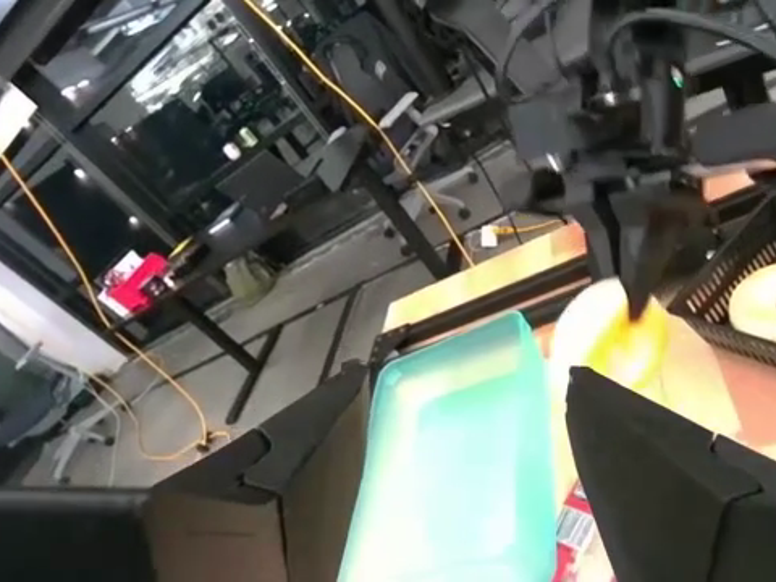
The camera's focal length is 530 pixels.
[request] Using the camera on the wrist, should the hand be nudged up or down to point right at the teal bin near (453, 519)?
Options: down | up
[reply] down
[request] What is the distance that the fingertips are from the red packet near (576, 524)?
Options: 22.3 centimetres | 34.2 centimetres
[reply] 34.2 centimetres
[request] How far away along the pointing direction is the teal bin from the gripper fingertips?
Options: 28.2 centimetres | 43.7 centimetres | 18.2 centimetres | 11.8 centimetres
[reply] 28.2 centimetres
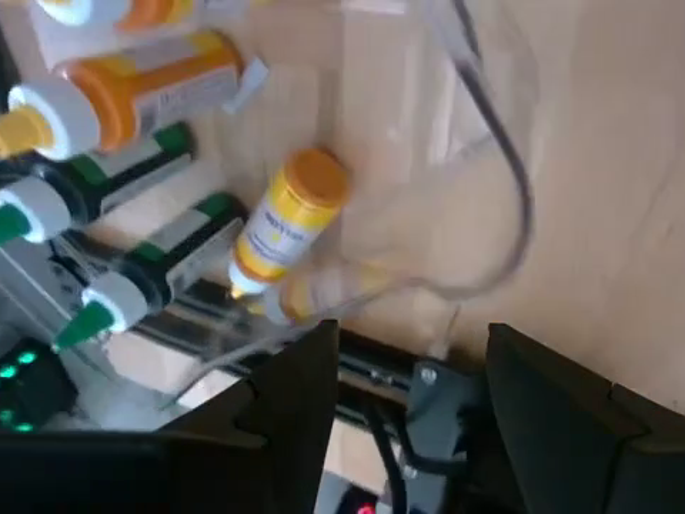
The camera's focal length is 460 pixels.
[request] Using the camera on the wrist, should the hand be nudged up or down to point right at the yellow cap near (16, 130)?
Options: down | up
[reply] up
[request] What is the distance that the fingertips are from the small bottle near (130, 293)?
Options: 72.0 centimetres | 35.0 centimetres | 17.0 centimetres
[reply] 17.0 centimetres
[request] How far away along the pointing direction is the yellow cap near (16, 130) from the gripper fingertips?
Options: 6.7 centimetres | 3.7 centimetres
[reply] 6.7 centimetres
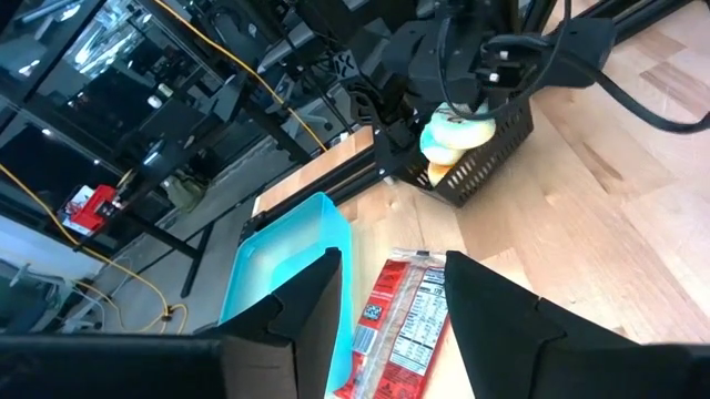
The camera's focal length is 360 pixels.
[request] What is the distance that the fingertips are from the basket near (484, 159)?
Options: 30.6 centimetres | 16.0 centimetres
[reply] 30.6 centimetres
